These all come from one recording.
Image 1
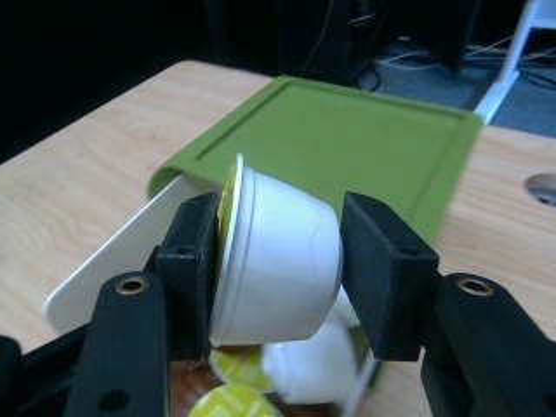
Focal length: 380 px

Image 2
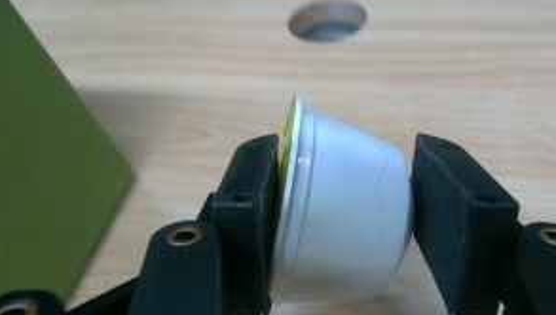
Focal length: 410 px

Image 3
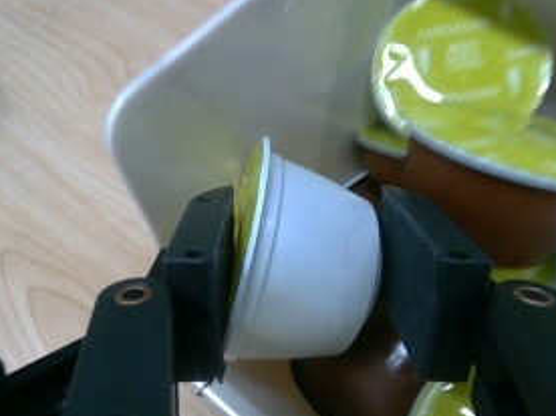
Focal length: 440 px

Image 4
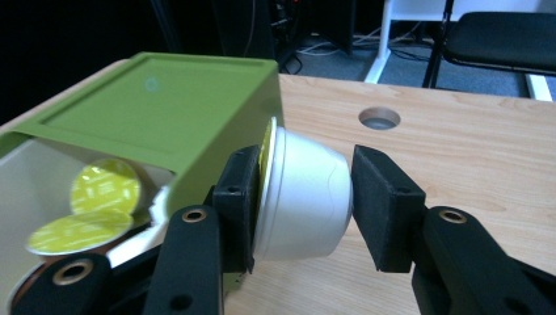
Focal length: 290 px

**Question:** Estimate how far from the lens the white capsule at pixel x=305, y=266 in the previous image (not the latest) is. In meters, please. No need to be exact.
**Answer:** 0.08

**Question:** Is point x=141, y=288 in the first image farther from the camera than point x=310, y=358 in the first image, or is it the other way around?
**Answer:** point x=310, y=358 in the first image

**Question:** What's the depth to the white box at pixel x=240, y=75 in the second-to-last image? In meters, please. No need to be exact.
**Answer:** 0.10

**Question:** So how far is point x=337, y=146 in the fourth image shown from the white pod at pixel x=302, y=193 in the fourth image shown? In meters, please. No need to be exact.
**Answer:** 0.25

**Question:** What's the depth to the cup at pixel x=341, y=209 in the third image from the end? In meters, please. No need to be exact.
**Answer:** 0.08

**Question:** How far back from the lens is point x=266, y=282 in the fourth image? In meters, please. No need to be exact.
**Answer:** 0.22

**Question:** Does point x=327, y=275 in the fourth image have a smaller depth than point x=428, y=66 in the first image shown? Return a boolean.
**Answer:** True

